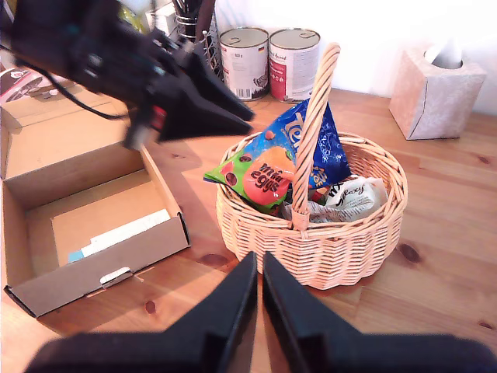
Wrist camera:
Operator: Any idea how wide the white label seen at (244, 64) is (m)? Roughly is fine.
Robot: About 0.09 metres, judging by the image.
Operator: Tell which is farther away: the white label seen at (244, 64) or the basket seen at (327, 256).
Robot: It would be the white label.
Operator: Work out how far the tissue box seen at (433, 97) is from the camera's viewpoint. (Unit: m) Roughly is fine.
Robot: Close to 0.57 metres.
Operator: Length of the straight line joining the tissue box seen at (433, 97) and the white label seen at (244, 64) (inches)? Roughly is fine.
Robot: 14 inches or so.
